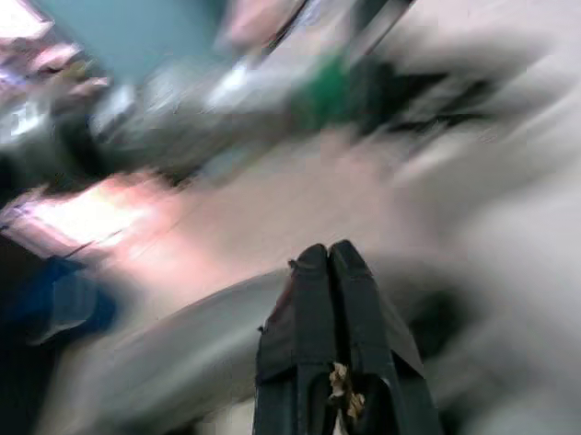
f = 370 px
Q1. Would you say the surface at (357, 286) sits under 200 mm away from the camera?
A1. yes

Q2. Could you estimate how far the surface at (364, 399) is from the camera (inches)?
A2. 2.6 in

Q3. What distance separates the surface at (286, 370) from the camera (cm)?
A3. 6.4 cm

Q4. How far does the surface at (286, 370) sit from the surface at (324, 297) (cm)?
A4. 1.7 cm

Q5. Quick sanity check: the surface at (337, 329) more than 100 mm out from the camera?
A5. no

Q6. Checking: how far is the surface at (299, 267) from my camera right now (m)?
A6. 0.086 m

